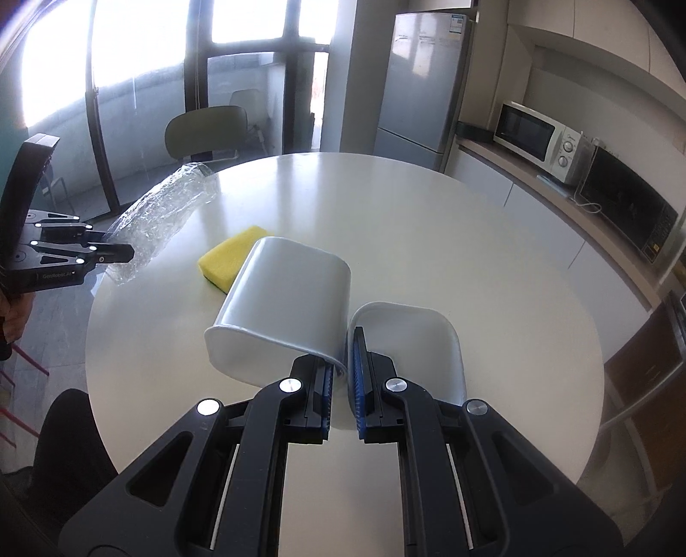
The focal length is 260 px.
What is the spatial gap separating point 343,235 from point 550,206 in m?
0.876

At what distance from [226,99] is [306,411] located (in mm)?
2253

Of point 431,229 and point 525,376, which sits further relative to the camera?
point 431,229

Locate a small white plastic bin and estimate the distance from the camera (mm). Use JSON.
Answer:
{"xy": [283, 300], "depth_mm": 115}

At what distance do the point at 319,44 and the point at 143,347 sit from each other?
2063 mm

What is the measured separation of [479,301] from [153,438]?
364 mm

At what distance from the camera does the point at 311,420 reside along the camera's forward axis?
0.067 m

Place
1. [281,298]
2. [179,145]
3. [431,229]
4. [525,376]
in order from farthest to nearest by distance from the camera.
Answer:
[179,145] → [431,229] → [525,376] → [281,298]

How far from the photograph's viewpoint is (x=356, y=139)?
5.199ft

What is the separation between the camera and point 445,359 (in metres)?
0.142

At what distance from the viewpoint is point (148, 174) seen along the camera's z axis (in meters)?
1.752

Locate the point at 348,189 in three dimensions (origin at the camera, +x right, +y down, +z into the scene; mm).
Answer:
(10, -150, 467)

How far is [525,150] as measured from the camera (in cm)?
87.3

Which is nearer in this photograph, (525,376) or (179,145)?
(525,376)

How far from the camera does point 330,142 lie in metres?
1.698

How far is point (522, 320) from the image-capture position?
0.890ft

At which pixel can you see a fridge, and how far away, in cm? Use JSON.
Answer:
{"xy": [422, 86], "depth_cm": 101.6}

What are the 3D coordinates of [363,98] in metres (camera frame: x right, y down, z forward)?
(0.128, -1.069, 1.385)

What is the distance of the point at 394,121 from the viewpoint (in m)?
1.272
